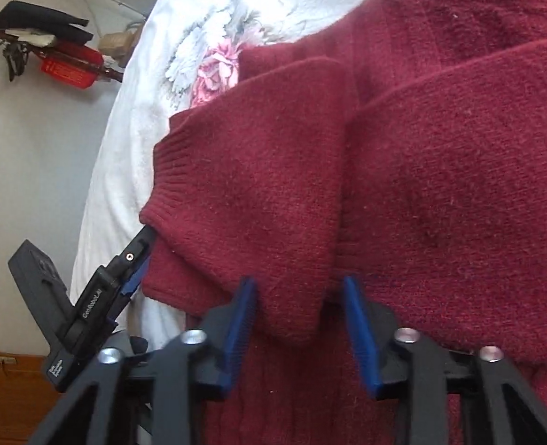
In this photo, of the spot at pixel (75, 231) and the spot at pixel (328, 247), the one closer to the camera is the spot at pixel (328, 247).
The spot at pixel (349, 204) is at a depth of twelve centimetres.
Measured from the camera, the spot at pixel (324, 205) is twelve centimetres away.
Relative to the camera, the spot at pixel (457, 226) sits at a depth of eight centimetres.
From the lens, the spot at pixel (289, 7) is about twenty-two centimetres away.
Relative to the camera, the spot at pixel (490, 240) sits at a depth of eight centimetres.
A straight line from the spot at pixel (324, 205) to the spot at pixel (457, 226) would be five centimetres long.
